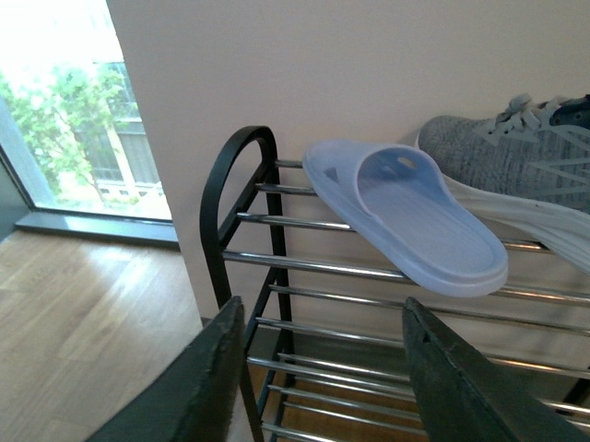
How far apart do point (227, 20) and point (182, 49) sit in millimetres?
67

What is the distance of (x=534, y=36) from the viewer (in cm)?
34.6

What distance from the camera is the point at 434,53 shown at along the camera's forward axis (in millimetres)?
370

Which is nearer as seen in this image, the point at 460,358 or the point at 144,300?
the point at 460,358

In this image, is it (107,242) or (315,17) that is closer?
(315,17)

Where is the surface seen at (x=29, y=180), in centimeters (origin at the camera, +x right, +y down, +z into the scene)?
(-99.0, -17.0, 135.6)

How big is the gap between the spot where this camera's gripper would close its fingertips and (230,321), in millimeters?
28

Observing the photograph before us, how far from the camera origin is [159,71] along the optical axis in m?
0.445

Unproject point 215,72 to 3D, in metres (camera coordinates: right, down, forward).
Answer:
(-0.094, -0.181, 0.430)

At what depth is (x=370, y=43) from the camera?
1.233 ft

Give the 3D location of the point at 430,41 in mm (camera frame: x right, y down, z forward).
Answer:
(136, -184, 364)

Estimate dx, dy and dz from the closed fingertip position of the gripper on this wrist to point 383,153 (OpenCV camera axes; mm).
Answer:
(71, -87, 227)

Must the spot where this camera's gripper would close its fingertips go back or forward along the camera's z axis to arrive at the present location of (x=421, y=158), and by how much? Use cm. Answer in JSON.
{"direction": "forward", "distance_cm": 22.3}

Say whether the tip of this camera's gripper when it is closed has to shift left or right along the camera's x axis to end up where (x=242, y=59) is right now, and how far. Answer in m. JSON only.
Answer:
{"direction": "left", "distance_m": 0.067}

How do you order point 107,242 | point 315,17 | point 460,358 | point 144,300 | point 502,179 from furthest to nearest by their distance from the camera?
point 107,242 > point 144,300 > point 315,17 > point 502,179 > point 460,358

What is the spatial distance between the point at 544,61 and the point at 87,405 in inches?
38.38

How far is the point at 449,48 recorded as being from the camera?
0.364 meters

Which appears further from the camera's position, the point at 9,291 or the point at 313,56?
the point at 9,291

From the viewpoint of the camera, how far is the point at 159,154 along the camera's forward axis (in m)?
0.527

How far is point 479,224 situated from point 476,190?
0.047 m

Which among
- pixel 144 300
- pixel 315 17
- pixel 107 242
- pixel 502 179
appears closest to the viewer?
pixel 502 179

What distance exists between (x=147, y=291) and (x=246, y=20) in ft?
2.904

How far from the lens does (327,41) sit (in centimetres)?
38.4

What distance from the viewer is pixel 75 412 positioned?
0.765 meters

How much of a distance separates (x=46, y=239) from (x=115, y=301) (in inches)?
19.96

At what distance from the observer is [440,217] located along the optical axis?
0.304 metres

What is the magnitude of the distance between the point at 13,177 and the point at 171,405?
1.625 metres
